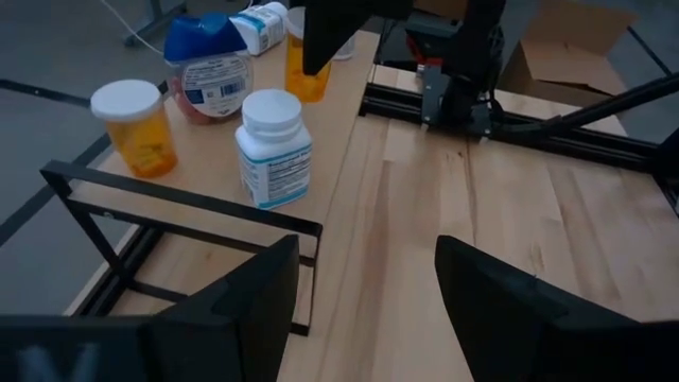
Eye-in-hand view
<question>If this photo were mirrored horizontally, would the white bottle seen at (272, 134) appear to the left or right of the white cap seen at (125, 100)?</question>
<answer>left</answer>
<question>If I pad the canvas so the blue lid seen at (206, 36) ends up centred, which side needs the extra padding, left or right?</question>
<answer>left</answer>
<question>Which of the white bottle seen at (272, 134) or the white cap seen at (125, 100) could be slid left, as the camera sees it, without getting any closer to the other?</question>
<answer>the white cap</answer>
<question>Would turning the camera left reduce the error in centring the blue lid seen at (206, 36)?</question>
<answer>yes</answer>
